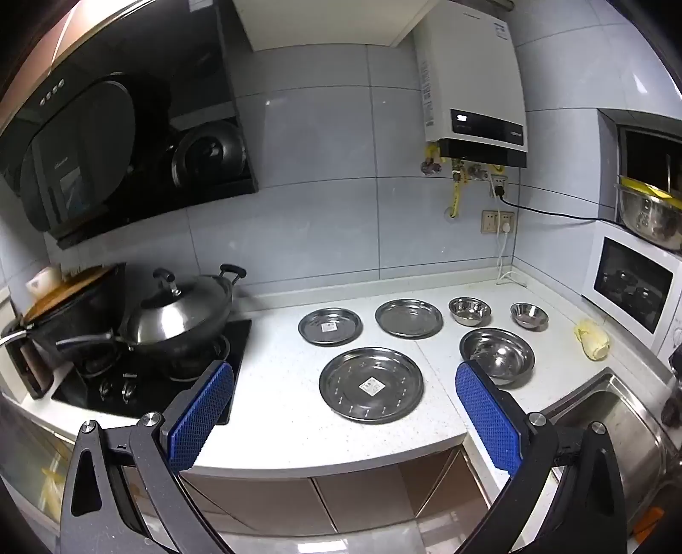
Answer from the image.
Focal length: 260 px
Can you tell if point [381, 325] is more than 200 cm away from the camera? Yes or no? No.
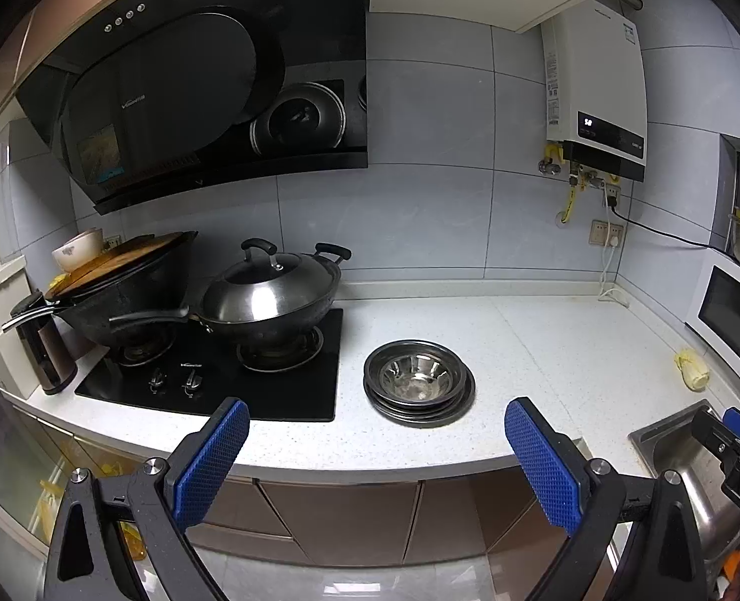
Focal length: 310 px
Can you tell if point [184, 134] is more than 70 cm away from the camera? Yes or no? No.
